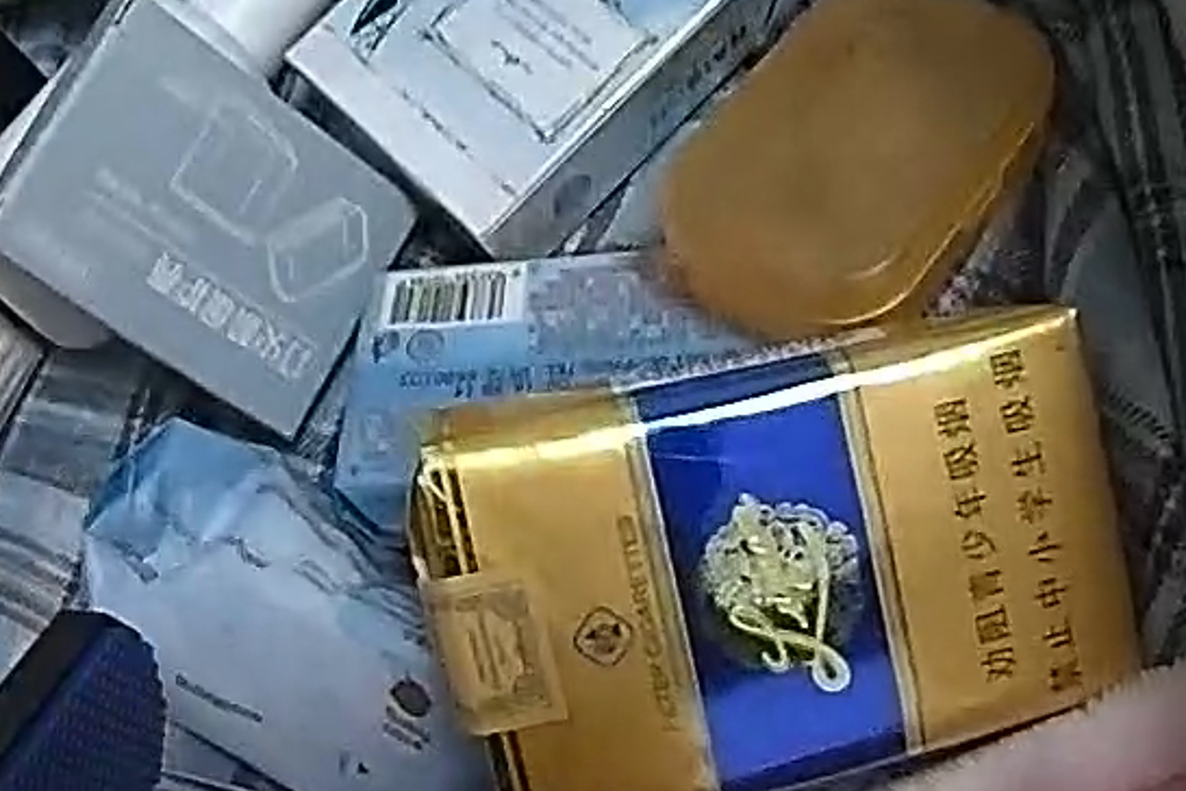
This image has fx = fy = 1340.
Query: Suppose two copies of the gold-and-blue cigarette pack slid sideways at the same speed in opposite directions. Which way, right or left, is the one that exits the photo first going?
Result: right
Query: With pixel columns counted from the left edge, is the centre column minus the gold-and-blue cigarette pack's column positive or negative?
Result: negative
